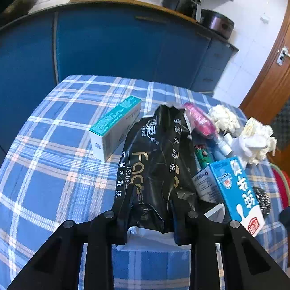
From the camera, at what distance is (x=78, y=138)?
0.186 m

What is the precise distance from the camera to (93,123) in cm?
21.0

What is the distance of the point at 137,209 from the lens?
9.2 cm

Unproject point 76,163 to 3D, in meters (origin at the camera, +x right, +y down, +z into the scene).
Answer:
(-0.089, 0.023, 0.162)

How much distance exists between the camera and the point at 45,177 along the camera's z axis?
0.139m

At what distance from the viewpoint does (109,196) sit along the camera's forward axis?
145 millimetres

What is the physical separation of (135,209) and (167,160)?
47mm

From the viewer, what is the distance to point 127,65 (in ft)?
1.748

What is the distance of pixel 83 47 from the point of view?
366mm

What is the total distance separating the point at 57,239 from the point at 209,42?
1013 millimetres

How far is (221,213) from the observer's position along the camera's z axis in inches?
3.78

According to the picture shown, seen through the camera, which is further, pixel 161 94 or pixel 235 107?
pixel 235 107

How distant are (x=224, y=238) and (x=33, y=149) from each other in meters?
0.242

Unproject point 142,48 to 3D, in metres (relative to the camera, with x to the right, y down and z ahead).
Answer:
(-0.018, -0.424, 0.497)

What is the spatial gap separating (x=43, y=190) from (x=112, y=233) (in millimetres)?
123

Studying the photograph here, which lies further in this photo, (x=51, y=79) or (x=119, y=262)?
(x=51, y=79)

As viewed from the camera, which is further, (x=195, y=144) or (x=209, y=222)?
(x=195, y=144)
